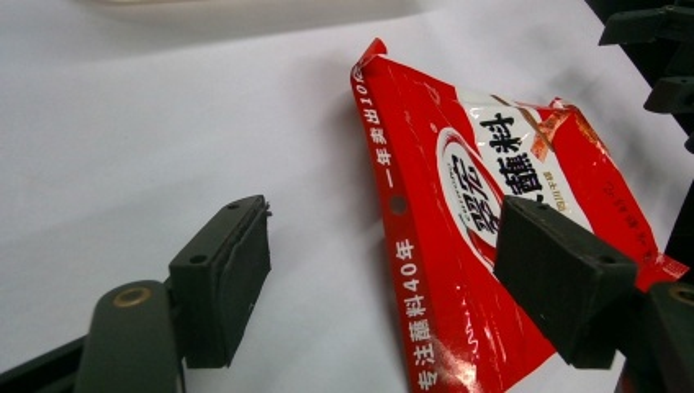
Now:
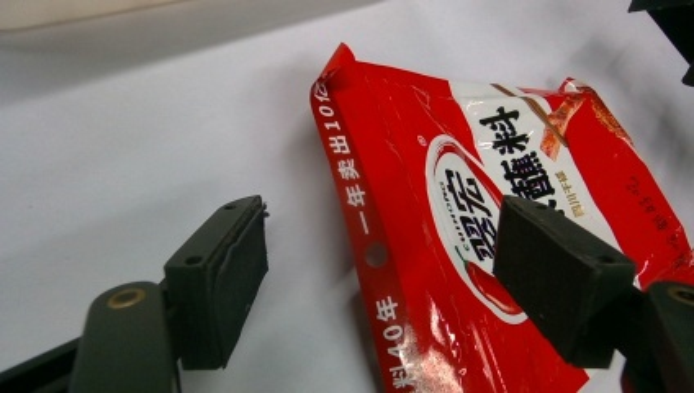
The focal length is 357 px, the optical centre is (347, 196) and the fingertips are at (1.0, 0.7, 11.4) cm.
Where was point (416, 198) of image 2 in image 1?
[429, 170]
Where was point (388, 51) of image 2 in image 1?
[407, 57]
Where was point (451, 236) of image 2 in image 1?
[455, 206]
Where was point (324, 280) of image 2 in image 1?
[355, 227]
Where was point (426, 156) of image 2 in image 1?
[437, 140]
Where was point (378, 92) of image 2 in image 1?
[400, 84]
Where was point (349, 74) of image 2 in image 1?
[378, 66]
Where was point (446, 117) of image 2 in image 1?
[452, 114]
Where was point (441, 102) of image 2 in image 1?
[448, 102]
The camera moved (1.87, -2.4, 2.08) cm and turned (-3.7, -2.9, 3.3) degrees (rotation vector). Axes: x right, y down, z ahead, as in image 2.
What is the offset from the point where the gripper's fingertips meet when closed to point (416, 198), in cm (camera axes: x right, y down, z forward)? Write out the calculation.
In image 1: (429, 170)
Lens distortion: small
Without the rotation = (429, 170) rotated by (3.7, 2.9, -3.3) degrees = (447, 141)
Parallax in y = 141 − 198 = -57 px
Pixels from centre = 141 − 196 = -55 px
Depth = (focal length × move down − pixels from centre × move ahead) / parallax = (357 × (-2.4) − (-55) × 2.08) / (-57) = (-856.8 − (-114.4)) / (-57) = -742.4 / (-57) = 13.0 cm
Right of the camera = (x − centre x) × depth / focal length = (416 − 347) × 13.0 / 357 = 2.5 cm
Down from the camera = (y − centre y) × depth / focal length = (198 − 196) × 13.0 / 357 = 0.1 cm
Offset = (right, down, depth) − fingertips = (2.5, 0.1, 13.0) − (1.0, 0.7, 11.4) = (1.5, -0.6, 1.6) cm
Would the fingertips close on that exact spot? no
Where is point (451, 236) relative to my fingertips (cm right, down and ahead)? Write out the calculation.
In image 1: (455, 206)
Lens distortion: small
Without the rotation = (455, 206) rotated by (3.7, 2.9, -3.3) degrees = (475, 176)
Parallax in y = 176 − 236 = -60 px
Pixels from centre = 176 − 196 = -20 px
Depth = (focal length × move down − pixels from centre × move ahead) / parallax = (357 × (-2.4) − (-20) × 2.08) / (-60) = (-856.8 − (-41.6)) / (-60) = -815.2 / (-60) = 13.6 cm
Right of the camera = (x − centre x) × depth / focal length = (451 − 347) × 13.6 / 357 = 4.0 cm
Down from the camera = (y − centre y) × depth / focal length = (236 − 196) × 13.6 / 357 = 1.5 cm
Offset = (right, down, depth) − fingertips = (4.0, 1.5, 13.6) − (1.0, 0.7, 11.4) = (3.0, 0.8, 2.2) cm
Would the fingertips close on that exact spot? no
